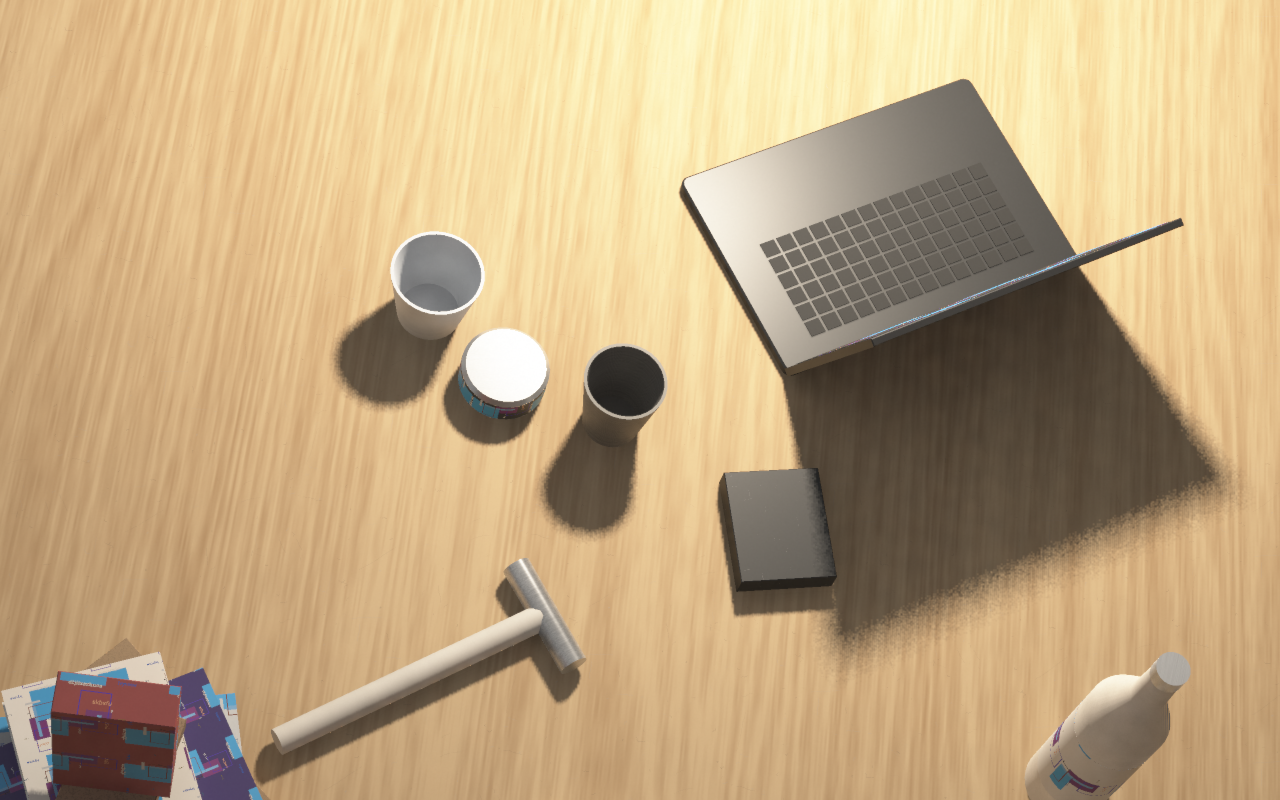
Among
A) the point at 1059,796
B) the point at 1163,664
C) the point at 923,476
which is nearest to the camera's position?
the point at 1163,664

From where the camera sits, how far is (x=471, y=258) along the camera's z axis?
2.689 metres

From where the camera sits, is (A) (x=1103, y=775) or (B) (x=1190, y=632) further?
(B) (x=1190, y=632)

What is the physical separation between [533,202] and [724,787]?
2.049 feet

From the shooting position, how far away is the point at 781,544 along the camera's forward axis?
8.736ft

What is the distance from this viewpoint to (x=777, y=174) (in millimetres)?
2859

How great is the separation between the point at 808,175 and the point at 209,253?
23.95 inches

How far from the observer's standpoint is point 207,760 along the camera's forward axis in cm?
242.5

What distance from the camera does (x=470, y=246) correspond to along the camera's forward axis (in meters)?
2.685

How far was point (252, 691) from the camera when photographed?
2.535 meters

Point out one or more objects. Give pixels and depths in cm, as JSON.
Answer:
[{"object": "box", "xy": [114, 733], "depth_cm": 222.0}, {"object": "cup", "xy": [435, 283], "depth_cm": 274.3}]

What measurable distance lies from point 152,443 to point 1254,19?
4.217ft

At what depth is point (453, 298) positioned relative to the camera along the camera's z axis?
2.741 metres

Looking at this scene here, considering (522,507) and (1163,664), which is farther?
(522,507)

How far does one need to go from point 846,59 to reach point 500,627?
75.7 cm

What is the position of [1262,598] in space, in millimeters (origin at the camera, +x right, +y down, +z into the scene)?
(606, 193, 2754)

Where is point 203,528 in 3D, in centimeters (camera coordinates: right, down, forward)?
(-40.1, 11.8, 259.6)

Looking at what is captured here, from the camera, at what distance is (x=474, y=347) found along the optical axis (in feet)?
8.814
